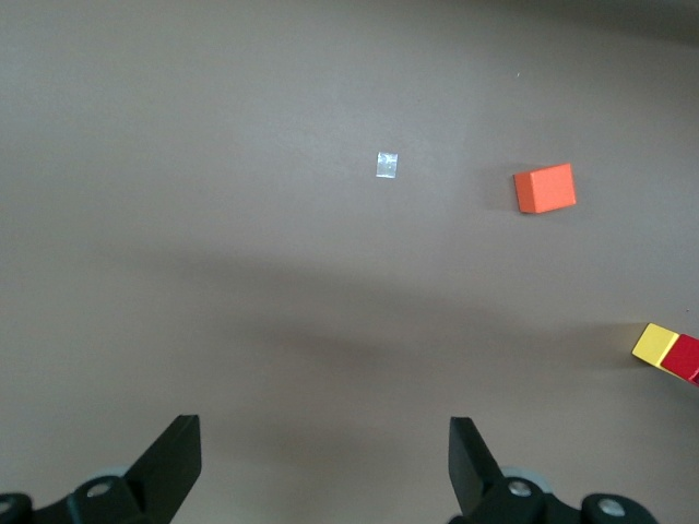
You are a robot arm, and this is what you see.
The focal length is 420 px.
Question: How should the TCP move, along its own three axes, to reach the orange cube at (547, 188), in inches?
Answer: 9.5 inches right, 4.9 inches up and 13.7 inches forward.

